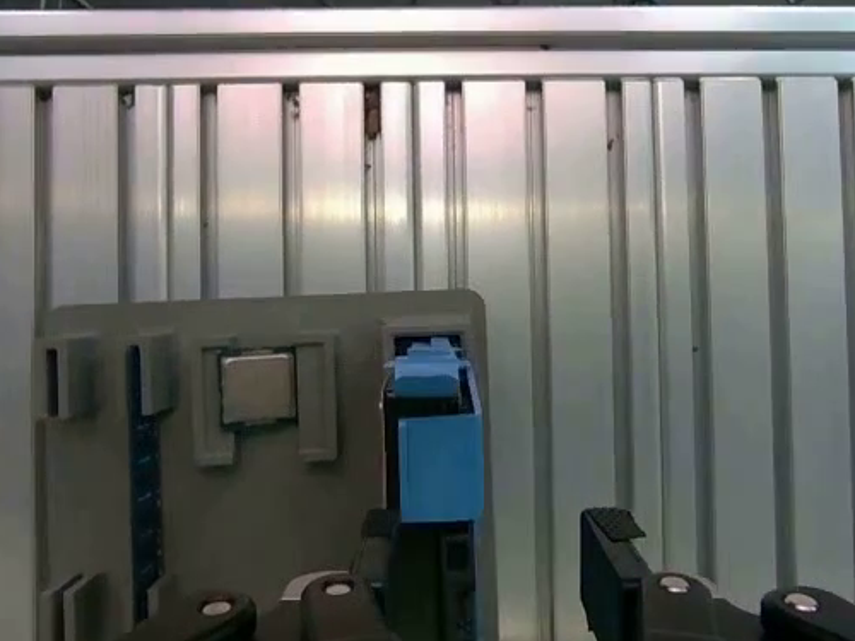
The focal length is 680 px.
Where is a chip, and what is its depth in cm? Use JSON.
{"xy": [260, 390], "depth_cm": 30.9}
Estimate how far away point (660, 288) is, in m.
0.337
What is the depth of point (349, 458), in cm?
31.7
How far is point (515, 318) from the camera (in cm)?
33.2
